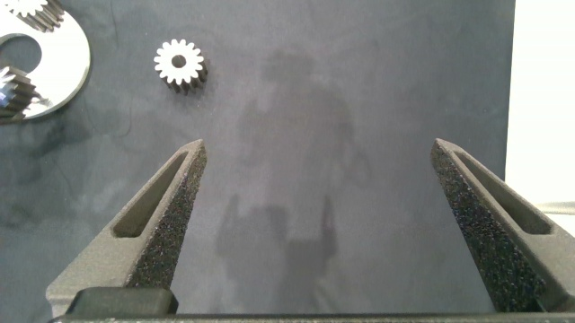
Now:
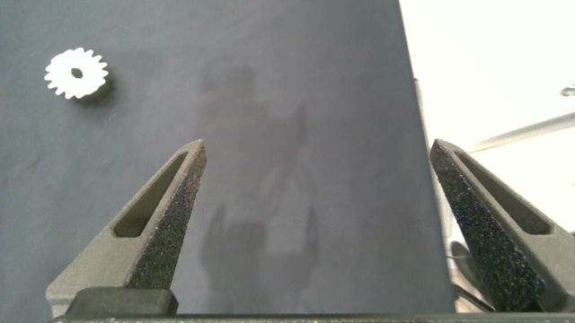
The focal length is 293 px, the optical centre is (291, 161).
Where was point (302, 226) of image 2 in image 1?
[350, 256]
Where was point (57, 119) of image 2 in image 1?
[151, 99]
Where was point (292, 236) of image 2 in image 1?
[338, 263]
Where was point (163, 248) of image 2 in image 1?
on the gripper
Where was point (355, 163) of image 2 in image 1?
[419, 206]
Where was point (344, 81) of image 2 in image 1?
[428, 118]
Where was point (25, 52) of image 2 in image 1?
[139, 33]
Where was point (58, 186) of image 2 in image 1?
[139, 160]
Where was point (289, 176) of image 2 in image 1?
[349, 202]
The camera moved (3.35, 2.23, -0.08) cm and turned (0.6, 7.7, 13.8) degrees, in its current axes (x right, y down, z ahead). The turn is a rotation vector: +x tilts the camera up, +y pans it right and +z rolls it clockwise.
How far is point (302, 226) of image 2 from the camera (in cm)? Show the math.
Match in image 1: (350, 256)
Lens distortion: small
With the camera's turn undone = (350, 256) rotated by (-0.6, -7.7, -13.8) degrees = (331, 245)
Shift in x = 331 - 302 = 29 px
Pixels from centre = 331 - 291 = 40 px
Depth = (focal length * move right - pixels from centre * move ahead) / shift = (293 * 3.35 - 40 * (-0.08)) / 29 = (981.55 - (-3.2)) / 29 = 984.75 / 29 = 34.0 cm
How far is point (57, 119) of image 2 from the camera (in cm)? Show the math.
Match in image 1: (151, 99)
Lens distortion: small
With the camera's turn undone = (151, 99) rotated by (-0.6, -7.7, -13.8) degrees = (88, 140)
Shift in x = 88 - 57 = 31 px
Pixels from centre = 88 - 291 = -203 px
Depth = (focal length * move right - pixels from centre * move ahead) / shift = (293 * 3.35 - (-203) * (-0.08)) / 31 = (981.55 - 16.24) / 31 = 965.31 / 31 = 31.1 cm
